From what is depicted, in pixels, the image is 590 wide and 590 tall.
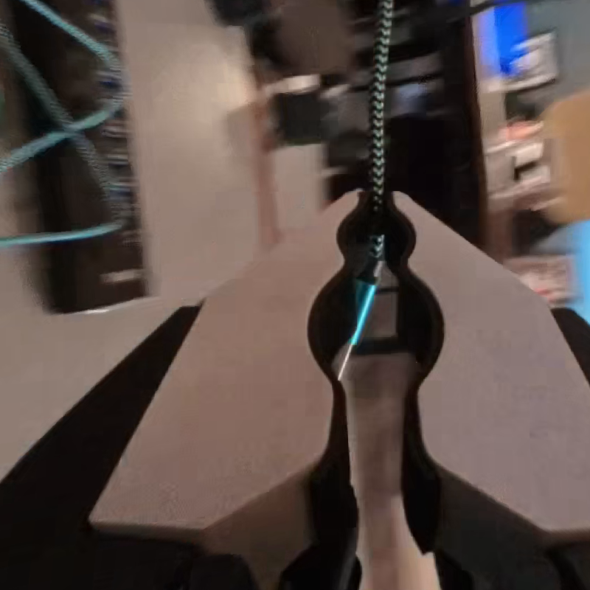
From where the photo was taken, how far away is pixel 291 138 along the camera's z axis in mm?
559

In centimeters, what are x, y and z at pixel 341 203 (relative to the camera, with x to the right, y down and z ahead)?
(1.1, -2.0, 12.3)

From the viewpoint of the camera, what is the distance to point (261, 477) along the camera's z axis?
0.073 meters

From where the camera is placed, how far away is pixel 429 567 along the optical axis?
14.129 ft

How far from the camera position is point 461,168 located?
1.667 meters

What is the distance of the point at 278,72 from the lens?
22.59 inches

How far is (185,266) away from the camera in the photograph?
15.88 inches

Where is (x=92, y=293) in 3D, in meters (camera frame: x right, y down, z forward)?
(-0.088, -0.003, 0.286)

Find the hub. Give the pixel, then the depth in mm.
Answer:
(68, 192), 278 mm

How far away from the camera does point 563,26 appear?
3439 millimetres

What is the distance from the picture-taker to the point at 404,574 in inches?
165.00
